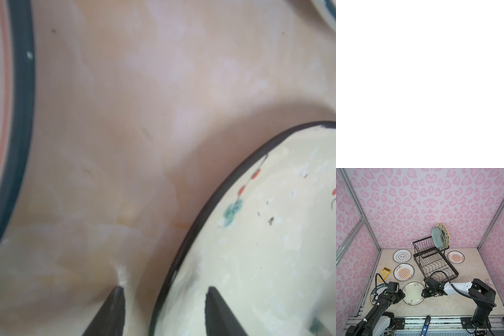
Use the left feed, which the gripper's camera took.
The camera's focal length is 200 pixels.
Seen from the wrist camera, the dark-green-rimmed plate near (17, 126) sits off the gripper axis vertically, at 7.7 centimetres up.
The TCP must translate sideways to align with the dark-green-rimmed plate near (17, 126), by 3.5 centimetres left.
The distance between the lens and the dark-green-rimmed plate near (17, 126) is 5.1 centimetres.
